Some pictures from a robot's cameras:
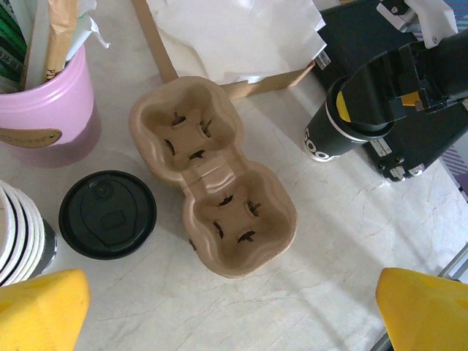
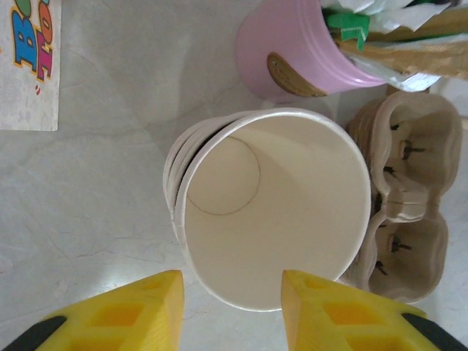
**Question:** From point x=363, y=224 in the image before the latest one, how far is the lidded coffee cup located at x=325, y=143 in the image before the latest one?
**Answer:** The estimated distance from the lidded coffee cup located at x=325, y=143 in the image before the latest one to point x=363, y=224 in the image before the latest one is 15.0 cm.

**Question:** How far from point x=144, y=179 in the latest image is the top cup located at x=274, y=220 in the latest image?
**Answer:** distance from the top cup located at x=274, y=220 in the latest image to point x=144, y=179 in the latest image is roughly 15.8 cm

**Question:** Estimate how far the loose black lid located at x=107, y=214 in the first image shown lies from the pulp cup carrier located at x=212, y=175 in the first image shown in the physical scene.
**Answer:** A straight line from the pulp cup carrier located at x=212, y=175 in the first image shown to the loose black lid located at x=107, y=214 in the first image shown would be 10.7 cm long.

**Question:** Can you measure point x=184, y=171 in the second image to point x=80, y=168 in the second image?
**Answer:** Taking depth into account, point x=184, y=171 in the second image and point x=80, y=168 in the second image are 19.6 cm apart.

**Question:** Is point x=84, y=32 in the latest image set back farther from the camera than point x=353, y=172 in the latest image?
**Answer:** yep

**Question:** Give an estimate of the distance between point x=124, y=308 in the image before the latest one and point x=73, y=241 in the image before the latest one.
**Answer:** Straight-line distance, point x=124, y=308 in the image before the latest one to point x=73, y=241 in the image before the latest one: 10.2 cm.

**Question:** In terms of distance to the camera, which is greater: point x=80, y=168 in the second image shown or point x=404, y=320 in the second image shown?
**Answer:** Comparing point x=404, y=320 in the second image shown and point x=80, y=168 in the second image shown, the more distant object is point x=80, y=168 in the second image shown.

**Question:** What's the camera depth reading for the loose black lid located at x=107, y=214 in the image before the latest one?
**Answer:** From the lens, the loose black lid located at x=107, y=214 in the image before the latest one is about 26.9 cm away.

